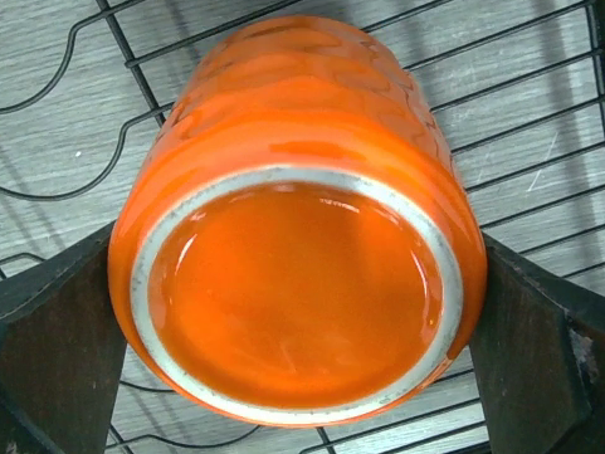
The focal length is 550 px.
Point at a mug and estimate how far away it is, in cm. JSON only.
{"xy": [297, 235], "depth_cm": 10.4}
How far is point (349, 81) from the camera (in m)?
0.12
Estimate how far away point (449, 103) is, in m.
0.20
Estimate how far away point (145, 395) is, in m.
0.27
